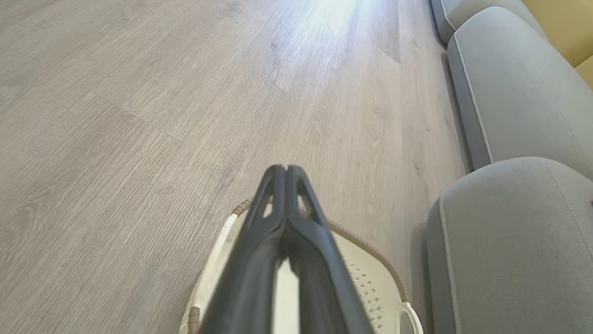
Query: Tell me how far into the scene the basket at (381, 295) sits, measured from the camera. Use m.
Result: Roughly 0.519 m.
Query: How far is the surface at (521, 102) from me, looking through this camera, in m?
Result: Its depth is about 1.008 m.
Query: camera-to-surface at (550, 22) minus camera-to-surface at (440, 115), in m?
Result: That's about 0.584 m.
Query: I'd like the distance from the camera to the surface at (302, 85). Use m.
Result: About 0.907 m.
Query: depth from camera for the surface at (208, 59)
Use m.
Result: It's 0.764 m away.
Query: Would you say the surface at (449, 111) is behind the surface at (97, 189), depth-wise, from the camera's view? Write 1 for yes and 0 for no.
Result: 1
